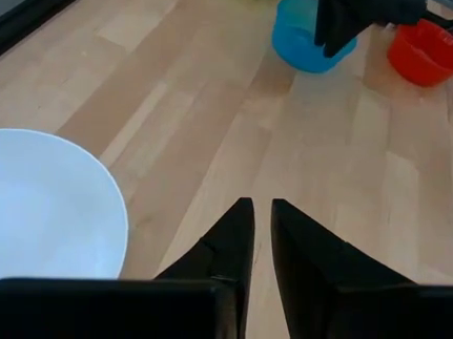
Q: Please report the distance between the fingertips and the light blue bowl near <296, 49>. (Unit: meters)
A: 0.384 meters.
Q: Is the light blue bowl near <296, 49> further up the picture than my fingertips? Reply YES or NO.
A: YES.
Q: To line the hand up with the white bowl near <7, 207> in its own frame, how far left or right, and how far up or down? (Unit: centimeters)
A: Left 18.0 centimeters, down 7.1 centimeters.
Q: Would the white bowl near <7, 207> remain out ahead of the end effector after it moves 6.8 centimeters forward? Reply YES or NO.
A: YES.
